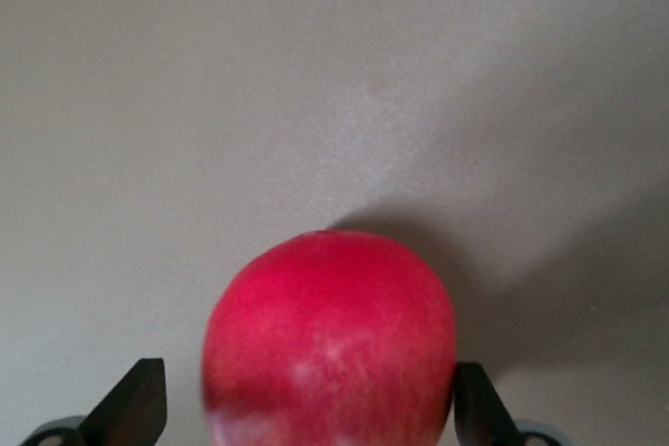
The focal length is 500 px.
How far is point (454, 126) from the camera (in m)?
0.165
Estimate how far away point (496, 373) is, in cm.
17.1
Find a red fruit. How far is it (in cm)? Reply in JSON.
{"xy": [327, 369], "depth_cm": 12.6}
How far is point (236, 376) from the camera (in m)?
0.134
